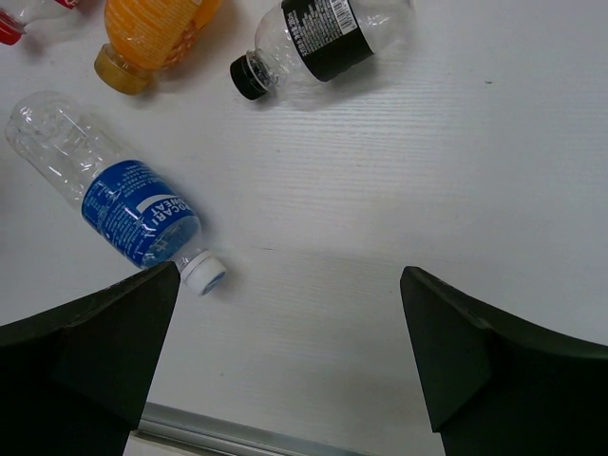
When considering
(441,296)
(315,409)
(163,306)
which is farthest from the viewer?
(315,409)

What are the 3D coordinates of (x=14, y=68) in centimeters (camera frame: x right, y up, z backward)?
(-28.5, 16.2, -36.2)

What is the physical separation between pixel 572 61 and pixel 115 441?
13.36 inches

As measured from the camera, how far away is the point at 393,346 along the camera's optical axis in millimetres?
293

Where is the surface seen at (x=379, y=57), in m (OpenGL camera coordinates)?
(0.059, 0.137, -0.288)

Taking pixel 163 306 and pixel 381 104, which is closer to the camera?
pixel 163 306

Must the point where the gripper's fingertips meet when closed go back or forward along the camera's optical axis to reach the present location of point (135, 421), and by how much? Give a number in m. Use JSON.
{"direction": "back", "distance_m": 0.035}

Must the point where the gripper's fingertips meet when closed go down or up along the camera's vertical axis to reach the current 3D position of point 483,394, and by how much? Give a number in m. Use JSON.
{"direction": "down", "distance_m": 0.019}

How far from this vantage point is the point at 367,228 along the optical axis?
29.5 centimetres

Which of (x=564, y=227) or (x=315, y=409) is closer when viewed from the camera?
(x=564, y=227)

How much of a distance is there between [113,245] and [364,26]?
237 mm

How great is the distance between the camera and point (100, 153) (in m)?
0.298

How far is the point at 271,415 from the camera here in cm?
31.9

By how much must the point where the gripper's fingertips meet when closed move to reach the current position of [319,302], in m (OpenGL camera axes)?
(0.019, -0.040, -0.156)

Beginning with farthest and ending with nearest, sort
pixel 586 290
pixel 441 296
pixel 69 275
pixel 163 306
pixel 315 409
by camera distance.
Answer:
pixel 69 275
pixel 315 409
pixel 586 290
pixel 163 306
pixel 441 296

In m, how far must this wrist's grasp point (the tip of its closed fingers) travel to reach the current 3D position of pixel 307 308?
0.165

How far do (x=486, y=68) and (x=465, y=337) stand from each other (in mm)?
251

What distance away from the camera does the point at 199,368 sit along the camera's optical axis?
33.2 centimetres

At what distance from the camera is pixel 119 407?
0.105 m

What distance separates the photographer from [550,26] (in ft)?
0.857

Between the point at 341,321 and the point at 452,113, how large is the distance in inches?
7.18

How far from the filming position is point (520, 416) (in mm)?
68

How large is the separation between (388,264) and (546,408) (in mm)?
232

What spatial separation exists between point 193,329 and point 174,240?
9.3cm

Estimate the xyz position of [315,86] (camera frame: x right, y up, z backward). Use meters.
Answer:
(0.009, 0.118, -0.299)

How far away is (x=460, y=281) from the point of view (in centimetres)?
28.1

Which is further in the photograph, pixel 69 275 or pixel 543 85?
pixel 69 275
